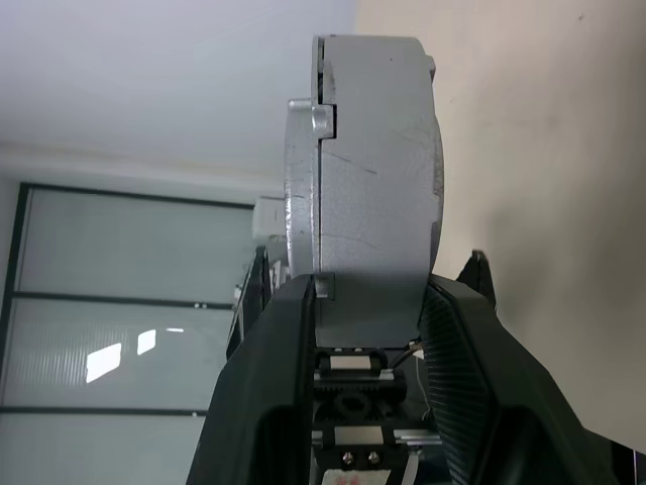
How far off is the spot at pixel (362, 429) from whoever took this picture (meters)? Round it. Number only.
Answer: 0.13
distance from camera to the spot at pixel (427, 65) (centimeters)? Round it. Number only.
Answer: 9
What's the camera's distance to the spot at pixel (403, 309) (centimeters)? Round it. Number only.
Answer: 9
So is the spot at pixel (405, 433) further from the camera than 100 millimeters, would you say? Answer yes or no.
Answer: Yes.
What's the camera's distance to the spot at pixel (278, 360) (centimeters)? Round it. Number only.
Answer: 6
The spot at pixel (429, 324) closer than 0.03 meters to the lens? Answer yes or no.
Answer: No.
